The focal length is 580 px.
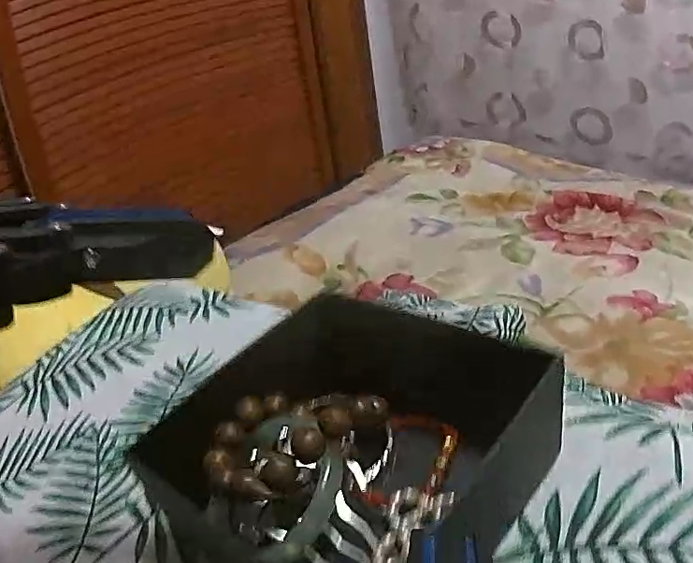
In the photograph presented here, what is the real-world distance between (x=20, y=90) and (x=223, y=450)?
0.84 meters

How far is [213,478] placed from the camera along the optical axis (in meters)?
0.22

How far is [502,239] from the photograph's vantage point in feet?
3.43

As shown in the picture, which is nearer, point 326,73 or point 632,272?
point 632,272

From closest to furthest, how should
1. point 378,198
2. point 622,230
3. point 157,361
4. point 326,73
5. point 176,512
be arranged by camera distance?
point 176,512, point 157,361, point 622,230, point 378,198, point 326,73

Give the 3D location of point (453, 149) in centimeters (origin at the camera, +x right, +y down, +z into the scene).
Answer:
(25.4, -33.8, 141.0)

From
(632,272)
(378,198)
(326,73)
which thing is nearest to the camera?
(632,272)

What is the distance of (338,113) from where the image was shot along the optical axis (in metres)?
1.43

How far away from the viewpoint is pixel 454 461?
9.49 inches

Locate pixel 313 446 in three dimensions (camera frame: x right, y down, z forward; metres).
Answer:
(-0.014, 0.065, 0.224)

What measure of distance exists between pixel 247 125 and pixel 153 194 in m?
0.27

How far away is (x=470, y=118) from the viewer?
219.3 cm

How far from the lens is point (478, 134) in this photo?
2204 mm

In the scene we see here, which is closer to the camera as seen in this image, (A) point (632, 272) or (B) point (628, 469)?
(B) point (628, 469)

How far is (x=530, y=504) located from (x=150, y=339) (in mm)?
296

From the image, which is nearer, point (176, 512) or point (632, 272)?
point (176, 512)

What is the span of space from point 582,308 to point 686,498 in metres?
0.65

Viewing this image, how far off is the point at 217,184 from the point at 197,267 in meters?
1.05

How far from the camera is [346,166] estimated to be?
4.900ft

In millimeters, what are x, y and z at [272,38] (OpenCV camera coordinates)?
(-181, -550, 1215)

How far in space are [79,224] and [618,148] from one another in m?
2.06

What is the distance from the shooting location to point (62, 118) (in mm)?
874

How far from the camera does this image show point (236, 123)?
1.19 m
